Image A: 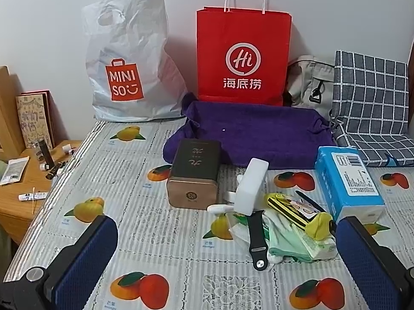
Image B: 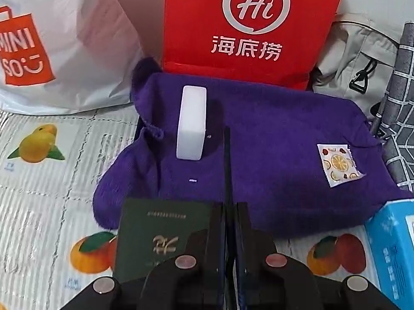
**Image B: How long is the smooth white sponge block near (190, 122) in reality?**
Roughly 9.2 centimetres at its longest.

